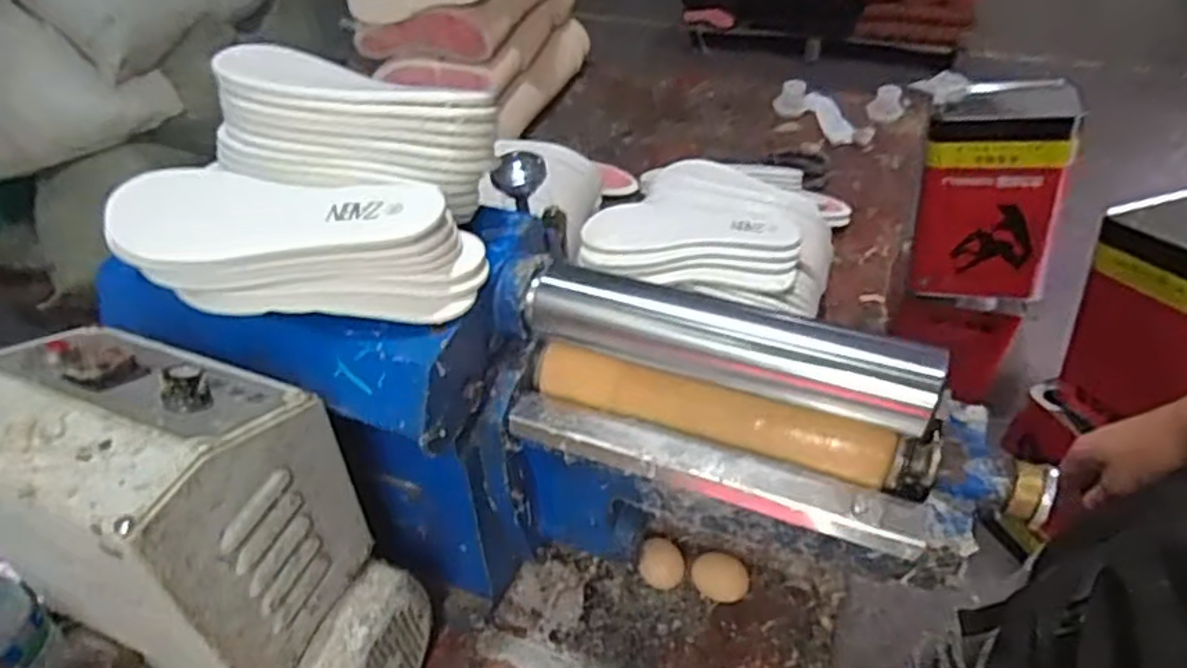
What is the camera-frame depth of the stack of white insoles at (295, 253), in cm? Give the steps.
Edge pixels: (103, 228), (488, 265)
Actual size parallel to the image plane ~ 24.4 cm
Size in pixels = sqrt((488 - 103)**2 + (265 - 228)**2) = 387 px
Focal length ~ 770 px
Distance = focal length * actual size / size in pixels = 770 * 24.4 / 387 = 48.5 cm
